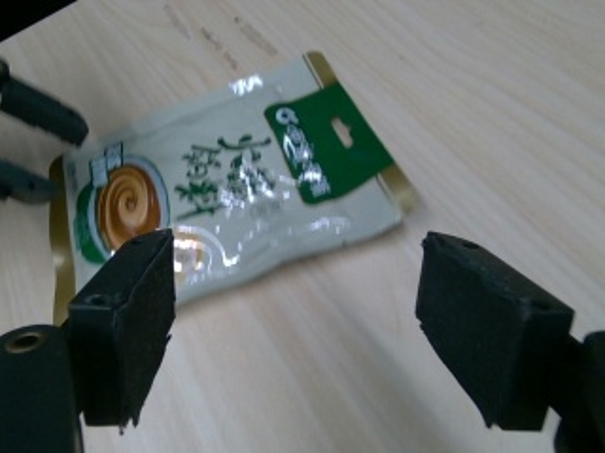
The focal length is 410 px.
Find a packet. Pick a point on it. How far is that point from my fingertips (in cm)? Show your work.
Where the fingertips would meet: pixel (289, 250), depth ≈ 11.2 cm
Packet: pixel (256, 168), depth ≈ 22.1 cm
Ahead = object depth - fingertip depth = 22.1 - 11.2 = 10.9 cm
Right of the fingertips ≈ -0.9 cm
Down from the fingertips ≈ -3.7 cm
Straight-line distance = sqrt(ahead^2 + right^2 + down^2) = sqrt(10.9^2 + (-0.9)^2 + (-3.7)^2) = 11.5 cm
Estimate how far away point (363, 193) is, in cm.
20.7
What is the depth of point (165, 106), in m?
0.265
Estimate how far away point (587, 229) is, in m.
0.183
